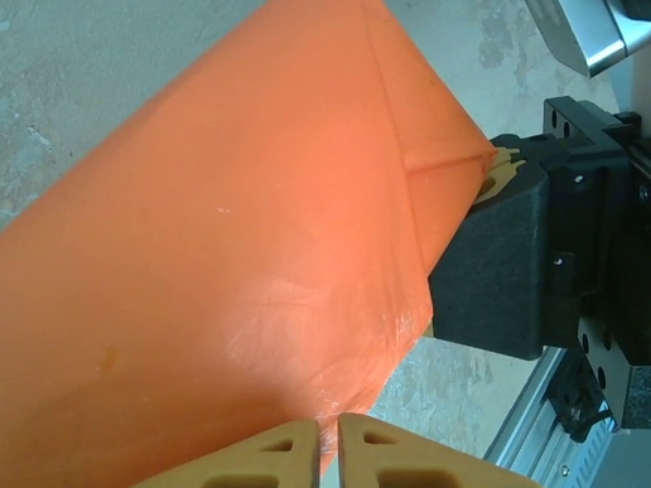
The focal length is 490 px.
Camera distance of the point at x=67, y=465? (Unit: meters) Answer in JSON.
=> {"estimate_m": 0.072}
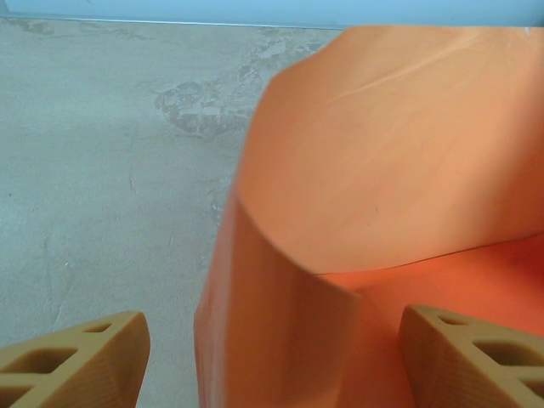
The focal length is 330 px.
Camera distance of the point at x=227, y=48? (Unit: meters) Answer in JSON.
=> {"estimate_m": 0.403}
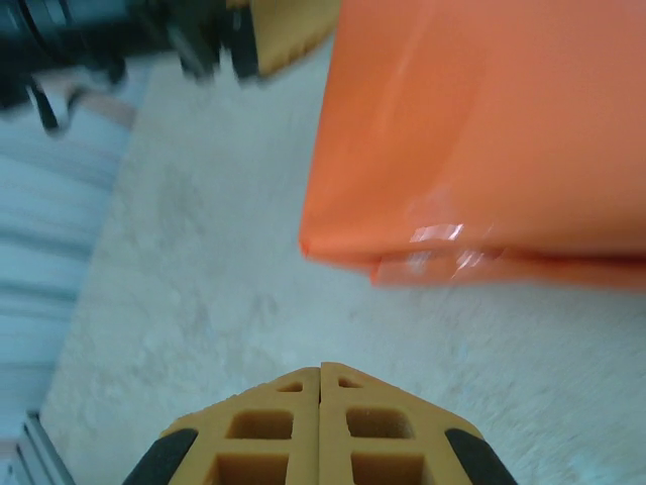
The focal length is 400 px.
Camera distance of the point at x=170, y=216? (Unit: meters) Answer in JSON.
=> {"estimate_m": 0.447}
